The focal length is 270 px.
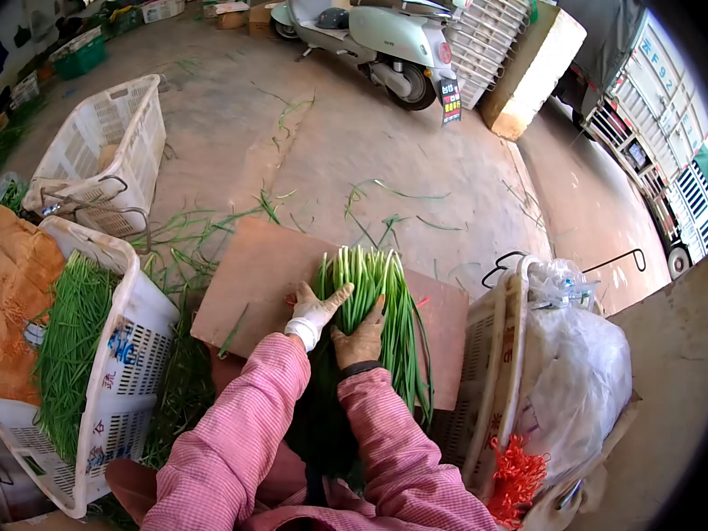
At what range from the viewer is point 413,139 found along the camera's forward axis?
139.1 centimetres

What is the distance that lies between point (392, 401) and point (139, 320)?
0.539 meters

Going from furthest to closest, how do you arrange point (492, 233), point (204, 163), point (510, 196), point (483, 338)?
1. point (510, 196)
2. point (492, 233)
3. point (204, 163)
4. point (483, 338)

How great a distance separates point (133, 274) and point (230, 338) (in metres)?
0.231

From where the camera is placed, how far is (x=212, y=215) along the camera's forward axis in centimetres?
87.6

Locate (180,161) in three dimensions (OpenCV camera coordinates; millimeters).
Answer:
(-734, -456, 933)

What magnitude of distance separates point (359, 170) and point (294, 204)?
0.352 metres

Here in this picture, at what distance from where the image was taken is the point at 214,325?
47.1cm

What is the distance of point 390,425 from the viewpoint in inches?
13.37

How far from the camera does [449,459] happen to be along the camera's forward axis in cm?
52.0

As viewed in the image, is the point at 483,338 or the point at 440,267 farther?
the point at 440,267

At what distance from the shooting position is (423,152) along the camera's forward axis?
134.8 centimetres

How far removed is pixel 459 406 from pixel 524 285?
35.1cm

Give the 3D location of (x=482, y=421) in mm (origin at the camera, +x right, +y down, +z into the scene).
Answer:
(291, 334, 473)

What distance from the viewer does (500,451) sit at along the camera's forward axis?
373 mm

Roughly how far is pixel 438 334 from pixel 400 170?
87.5 cm

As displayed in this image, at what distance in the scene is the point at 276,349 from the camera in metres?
0.346

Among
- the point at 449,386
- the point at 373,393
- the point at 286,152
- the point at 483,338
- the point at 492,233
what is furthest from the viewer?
the point at 492,233

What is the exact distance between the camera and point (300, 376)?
0.344 meters

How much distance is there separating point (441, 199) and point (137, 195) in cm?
126.5

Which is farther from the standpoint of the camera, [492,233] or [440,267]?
[492,233]

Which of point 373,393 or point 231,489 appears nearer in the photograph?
point 231,489

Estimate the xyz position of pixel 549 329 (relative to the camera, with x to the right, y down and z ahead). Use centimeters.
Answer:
(41.1, 12.9, 44.5)
